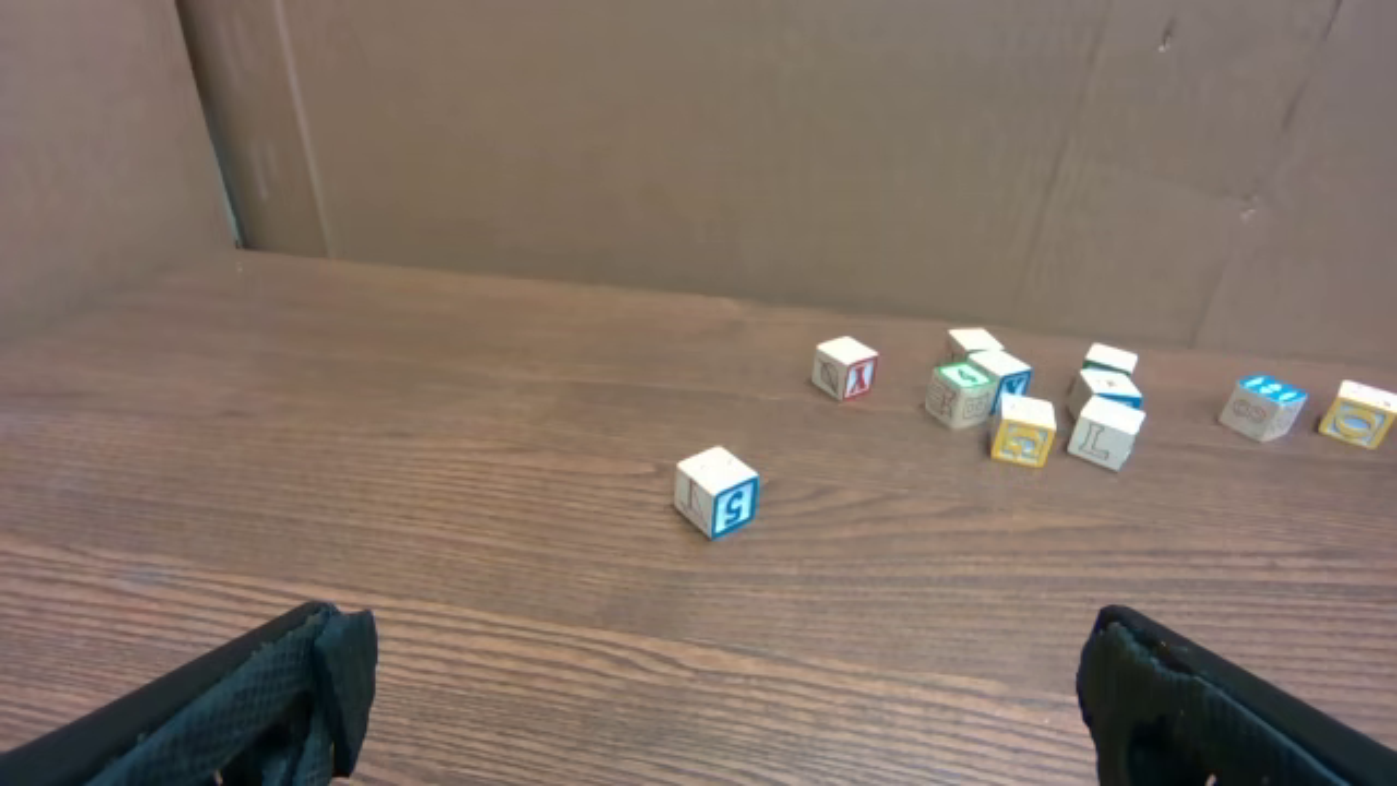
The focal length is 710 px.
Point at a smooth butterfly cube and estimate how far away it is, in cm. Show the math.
Location: (714, 481)
Edges: (682, 460), (749, 519)
Size in pixels = sqrt((749 - 682)^2 + (519 - 460)^2) = 89 px
True size: about 4.6 cm
Depth = focal length * true size / size in pixels = 710 * 4.6 / 89 = 36.7 cm
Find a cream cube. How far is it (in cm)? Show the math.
Location: (845, 361)
Edges: (836, 399), (851, 340)
Size in pixels = sqrt((851 - 836)^2 + (399 - 340)^2) = 61 px
True size: about 4.2 cm
Depth = focal length * true size / size in pixels = 710 * 4.2 / 61 = 48.9 cm
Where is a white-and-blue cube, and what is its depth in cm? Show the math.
Location: (1262, 407)
Edges: (1248, 435), (1277, 381)
Size in pixels = sqrt((1277 - 1248)^2 + (435 - 381)^2) = 61 px
True size: about 3.9 cm
Depth = focal length * true size / size in pixels = 710 * 3.9 / 61 = 45.4 cm
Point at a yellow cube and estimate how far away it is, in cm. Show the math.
Location: (1027, 418)
Edges: (1017, 464), (1030, 397)
Size in pixels = sqrt((1030 - 1017)^2 + (464 - 397)^2) = 68 px
True size: about 4.1 cm
Depth = focal length * true size / size in pixels = 710 * 4.1 / 68 = 42.8 cm
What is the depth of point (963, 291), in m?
0.607
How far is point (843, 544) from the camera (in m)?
0.356
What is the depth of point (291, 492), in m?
0.373
